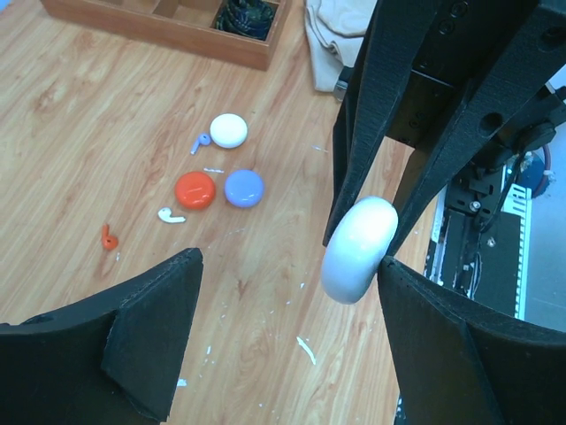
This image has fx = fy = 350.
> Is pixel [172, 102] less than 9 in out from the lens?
Nope.
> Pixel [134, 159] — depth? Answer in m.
Roughly 0.450 m.
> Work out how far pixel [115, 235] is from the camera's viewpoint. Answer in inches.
Roughly 16.2 in.
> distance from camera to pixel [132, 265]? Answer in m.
Roughly 0.400 m.
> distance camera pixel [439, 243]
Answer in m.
Roughly 0.444 m.
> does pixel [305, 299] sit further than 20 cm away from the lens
Yep.
